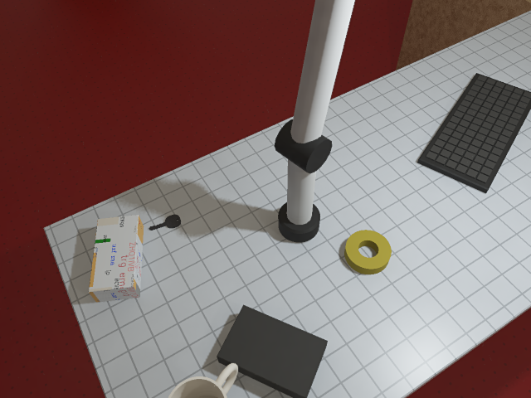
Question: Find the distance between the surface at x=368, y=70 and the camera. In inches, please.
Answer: 87.4 inches

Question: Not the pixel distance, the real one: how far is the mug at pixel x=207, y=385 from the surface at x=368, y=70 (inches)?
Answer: 76.8 inches

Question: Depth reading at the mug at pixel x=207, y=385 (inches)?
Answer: 22.4 inches

